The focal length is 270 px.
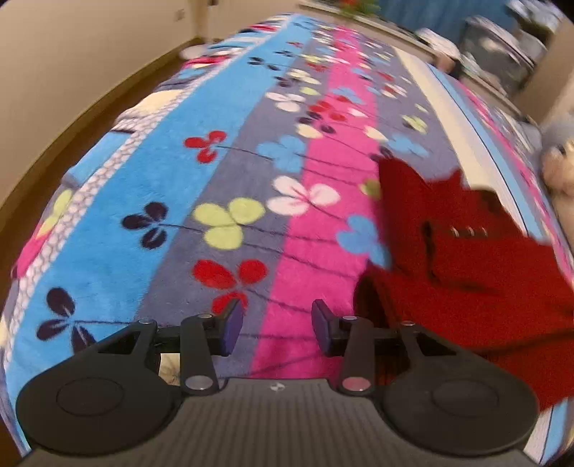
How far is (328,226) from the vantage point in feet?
0.90

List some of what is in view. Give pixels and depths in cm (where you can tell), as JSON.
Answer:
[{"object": "wooden floor", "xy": [89, 139], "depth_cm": 91.9}, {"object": "red knitted garment", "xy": [466, 273]}, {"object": "flowered blanket", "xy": [215, 162], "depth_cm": 29.1}]

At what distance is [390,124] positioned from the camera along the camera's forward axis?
455 millimetres

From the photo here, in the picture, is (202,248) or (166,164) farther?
(166,164)

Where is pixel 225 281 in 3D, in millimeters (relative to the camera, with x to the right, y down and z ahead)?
(-44, 34, 217)

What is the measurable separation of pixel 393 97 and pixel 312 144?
0.38 metres

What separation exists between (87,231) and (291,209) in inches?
8.29

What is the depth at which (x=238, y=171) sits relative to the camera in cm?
29.0

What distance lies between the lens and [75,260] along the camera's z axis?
7.60 inches

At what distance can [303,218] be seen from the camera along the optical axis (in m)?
0.27

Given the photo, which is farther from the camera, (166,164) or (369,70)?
(369,70)

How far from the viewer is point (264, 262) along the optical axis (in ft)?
0.77

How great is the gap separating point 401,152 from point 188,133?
0.34 metres

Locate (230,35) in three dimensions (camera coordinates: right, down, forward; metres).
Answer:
(-0.356, -1.492, 1.503)

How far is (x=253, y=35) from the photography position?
623mm

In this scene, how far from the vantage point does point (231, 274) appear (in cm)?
22.2

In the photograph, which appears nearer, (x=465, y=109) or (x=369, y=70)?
(x=369, y=70)

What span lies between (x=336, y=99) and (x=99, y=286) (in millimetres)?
494
